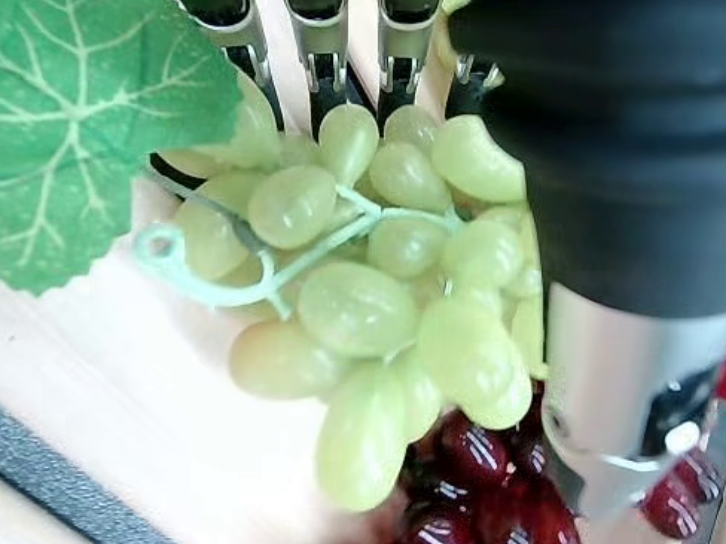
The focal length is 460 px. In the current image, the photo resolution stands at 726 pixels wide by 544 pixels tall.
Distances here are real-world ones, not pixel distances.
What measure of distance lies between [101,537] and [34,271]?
81 millimetres

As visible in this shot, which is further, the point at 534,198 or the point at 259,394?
the point at 259,394

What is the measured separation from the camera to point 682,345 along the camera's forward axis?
0.206 feet

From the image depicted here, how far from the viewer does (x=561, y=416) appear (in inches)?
3.22

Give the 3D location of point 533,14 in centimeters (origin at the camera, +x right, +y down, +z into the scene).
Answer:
(1.8, -2.7, 4.7)

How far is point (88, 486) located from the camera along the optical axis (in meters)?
0.13

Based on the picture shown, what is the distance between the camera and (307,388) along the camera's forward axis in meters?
0.13

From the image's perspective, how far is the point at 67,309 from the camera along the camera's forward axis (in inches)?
4.96

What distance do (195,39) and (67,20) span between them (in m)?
0.02

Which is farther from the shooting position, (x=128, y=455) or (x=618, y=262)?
(x=128, y=455)

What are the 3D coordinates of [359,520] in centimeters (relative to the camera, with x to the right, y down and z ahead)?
(-0.1, 9.6, 18.0)

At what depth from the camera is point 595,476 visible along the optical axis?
3.31 inches

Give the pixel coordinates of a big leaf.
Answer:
(36, 106)

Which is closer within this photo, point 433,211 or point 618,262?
point 618,262

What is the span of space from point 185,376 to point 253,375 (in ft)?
0.10

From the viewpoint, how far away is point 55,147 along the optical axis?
9.5 cm

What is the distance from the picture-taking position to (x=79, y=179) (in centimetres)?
9.9

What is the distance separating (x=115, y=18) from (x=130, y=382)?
0.303ft
